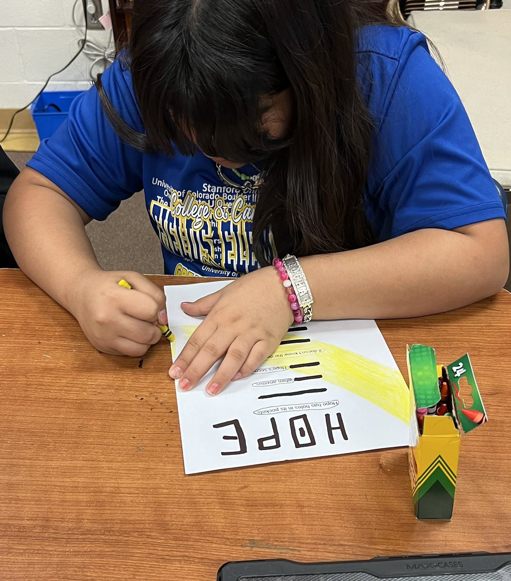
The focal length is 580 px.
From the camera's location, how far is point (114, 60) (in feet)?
2.83

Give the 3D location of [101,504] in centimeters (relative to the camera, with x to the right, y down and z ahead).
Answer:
(-14, 19, 51)

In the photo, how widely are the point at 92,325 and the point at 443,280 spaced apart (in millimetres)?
422

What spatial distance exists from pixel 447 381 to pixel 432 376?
22mm

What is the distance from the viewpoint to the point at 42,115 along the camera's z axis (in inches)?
92.0

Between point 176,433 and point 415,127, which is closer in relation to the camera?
point 176,433

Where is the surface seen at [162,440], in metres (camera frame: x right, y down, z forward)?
(-0.09, 0.15, 0.56)

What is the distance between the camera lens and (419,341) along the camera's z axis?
681mm

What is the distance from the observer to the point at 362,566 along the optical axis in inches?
15.7

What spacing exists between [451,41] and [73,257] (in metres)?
1.29

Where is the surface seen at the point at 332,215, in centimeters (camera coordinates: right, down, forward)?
(10, -10, 76)

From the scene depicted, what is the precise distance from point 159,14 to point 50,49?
2.09 metres

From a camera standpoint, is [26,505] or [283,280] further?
[283,280]

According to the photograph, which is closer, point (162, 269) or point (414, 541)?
point (414, 541)

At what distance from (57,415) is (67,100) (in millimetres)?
2149

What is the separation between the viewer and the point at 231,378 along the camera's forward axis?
24.8 inches

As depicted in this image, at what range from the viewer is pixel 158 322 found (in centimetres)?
68

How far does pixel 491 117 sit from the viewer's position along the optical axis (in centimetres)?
129

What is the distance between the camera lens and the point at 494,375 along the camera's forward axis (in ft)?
2.07

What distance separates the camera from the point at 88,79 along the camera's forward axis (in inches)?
95.6

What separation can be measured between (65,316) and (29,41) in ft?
6.81

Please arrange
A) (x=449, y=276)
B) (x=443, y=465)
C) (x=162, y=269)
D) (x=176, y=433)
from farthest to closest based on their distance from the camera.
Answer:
(x=162, y=269) > (x=449, y=276) > (x=176, y=433) > (x=443, y=465)

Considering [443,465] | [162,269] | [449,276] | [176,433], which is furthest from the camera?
[162,269]
